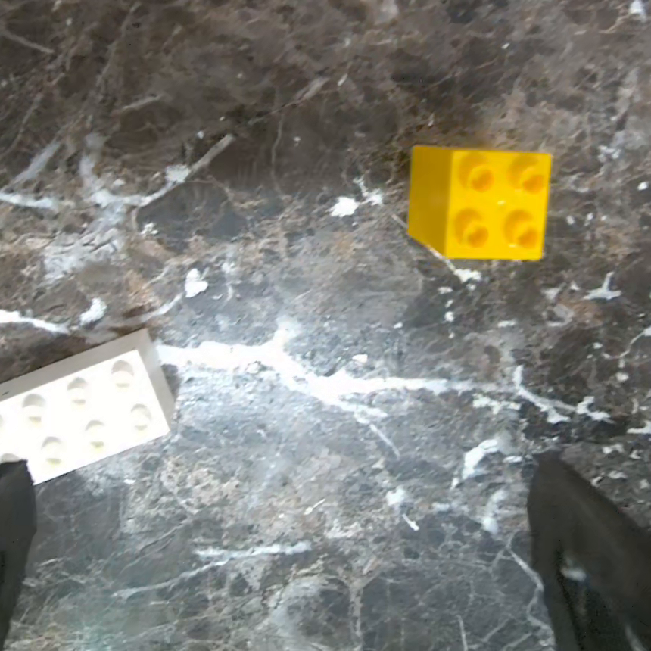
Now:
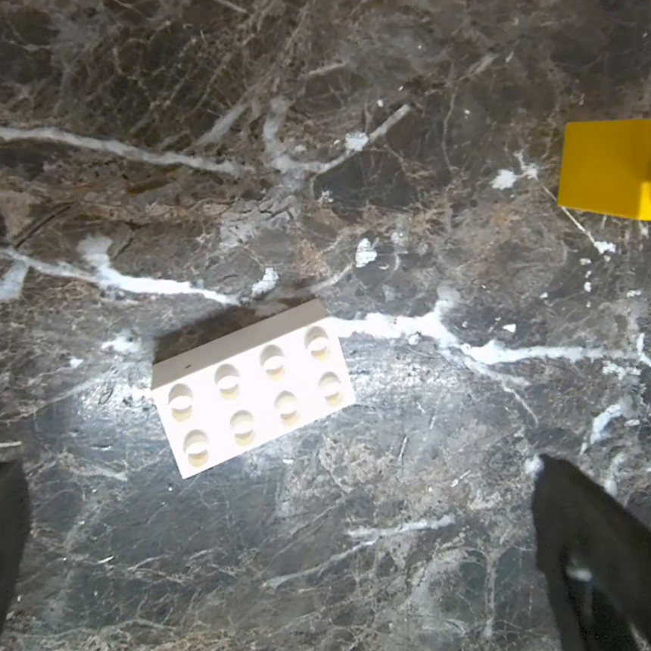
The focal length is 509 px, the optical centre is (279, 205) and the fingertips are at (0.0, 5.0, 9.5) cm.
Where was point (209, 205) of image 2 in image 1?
[31, 239]
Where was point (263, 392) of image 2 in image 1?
[72, 420]
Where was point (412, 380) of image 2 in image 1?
[254, 408]
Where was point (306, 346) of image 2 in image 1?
[112, 378]
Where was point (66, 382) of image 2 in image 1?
out of view
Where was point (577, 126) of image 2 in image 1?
[422, 149]
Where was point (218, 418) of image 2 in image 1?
[29, 443]
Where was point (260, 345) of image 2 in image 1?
[68, 376]
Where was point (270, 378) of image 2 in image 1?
[77, 407]
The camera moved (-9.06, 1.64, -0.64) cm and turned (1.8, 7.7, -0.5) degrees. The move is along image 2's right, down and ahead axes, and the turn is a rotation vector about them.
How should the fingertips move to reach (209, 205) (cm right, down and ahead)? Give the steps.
In image 1: (31, 239)
Lens distortion: small
Corrected for the turn = (31, 239) rotated by (-1.8, -7.7, 0.5) degrees = (-61, 256)
Parallax in x = -61 - 209 = -270 px
Pixels from centre = -61 - 279 = -340 px
Depth = (focal length * move right - pixels from centre * move ahead) / parallax = (509 * (-9.06) - (-340) * (-0.64)) / (-270) = (-4611.54 - 217.6) / (-270) = -4829.14 / (-270) = 17.9 cm
Right of the camera = (x - centre x) * depth / focal length = (209 - 279) * 17.9 / 509 = -2.5 cm
Down from the camera = (y - centre y) * depth / focal length = (205 - 205) * 17.9 / 509 = 0.0 cm
From the fingertips = (right, down, depth) - fingertips = (-2.5, 0.0, 17.9) - (0.0, 5.0, 9.5) = (-2.5, -5.0, 8.4) cm
Between the fingers? no
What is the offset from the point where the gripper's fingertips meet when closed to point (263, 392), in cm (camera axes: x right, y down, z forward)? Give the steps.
In image 1: (72, 420)
Lens distortion: small
Corrected for the turn = (72, 420) rotated by (-1.8, -7.7, 0.5) degrees = (-19, 452)
Parallax in x = -19 - 263 = -282 px
Pixels from centre = -19 - 279 = -298 px
Depth = (focal length * move right - pixels from centre * move ahead) / parallax = (509 * (-9.06) - (-298) * (-0.64)) / (-282) = (-4611.54 - 190.72) / (-282) = -4802.26 / (-282) = 17.0 cm
Right of the camera ≈ -0.5 cm
Down from the camera ≈ 5.8 cm
From the fingertips = (right, down, depth) - fingertips = (-0.5, 5.8, 17.0) - (0.0, 5.0, 9.5) = (-0.5, 0.8, 7.5) cm
Between the fingers? no
